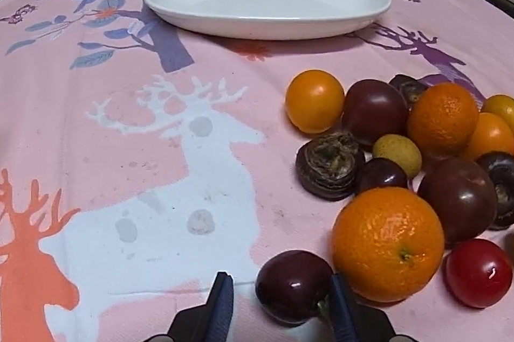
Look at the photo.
(1) I'm about to grab the dark plum at x=291, y=285. How wide is it (cm)?
Solution: approximately 2.5 cm
